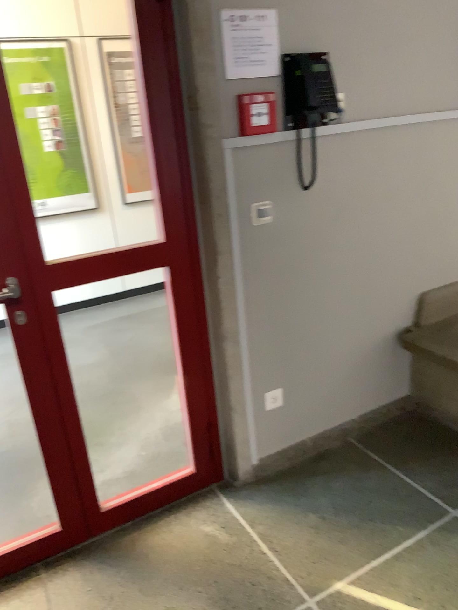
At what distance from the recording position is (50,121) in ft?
13.1

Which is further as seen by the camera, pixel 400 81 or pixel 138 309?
pixel 138 309

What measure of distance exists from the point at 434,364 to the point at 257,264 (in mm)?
1016

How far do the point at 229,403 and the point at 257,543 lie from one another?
1.74ft

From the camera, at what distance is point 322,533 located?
1.91 m

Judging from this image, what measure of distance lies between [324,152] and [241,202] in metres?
0.42

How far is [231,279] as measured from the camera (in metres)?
1.91

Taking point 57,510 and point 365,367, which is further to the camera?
point 365,367

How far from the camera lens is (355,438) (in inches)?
96.3

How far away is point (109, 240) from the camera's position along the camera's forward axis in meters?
4.39

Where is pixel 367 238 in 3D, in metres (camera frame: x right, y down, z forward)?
(0.60, -0.29, 2.25)

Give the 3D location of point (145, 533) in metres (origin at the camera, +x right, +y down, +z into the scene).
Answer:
(-0.33, 0.90, 1.99)

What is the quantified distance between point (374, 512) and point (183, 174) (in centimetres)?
148

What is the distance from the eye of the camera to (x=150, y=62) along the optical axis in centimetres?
163

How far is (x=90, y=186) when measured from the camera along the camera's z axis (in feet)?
14.0

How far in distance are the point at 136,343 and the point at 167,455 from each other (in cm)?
140

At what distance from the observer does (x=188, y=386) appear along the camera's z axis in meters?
2.02

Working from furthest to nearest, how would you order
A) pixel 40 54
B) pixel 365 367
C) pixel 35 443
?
pixel 40 54
pixel 35 443
pixel 365 367

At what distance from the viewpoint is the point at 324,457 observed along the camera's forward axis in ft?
7.66

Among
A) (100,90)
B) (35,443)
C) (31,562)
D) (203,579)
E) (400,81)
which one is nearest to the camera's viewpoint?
(203,579)

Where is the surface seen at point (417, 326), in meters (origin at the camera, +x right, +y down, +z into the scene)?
(0.91, 0.11, 2.48)

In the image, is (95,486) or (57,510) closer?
(57,510)

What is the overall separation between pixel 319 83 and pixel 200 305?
0.91 m
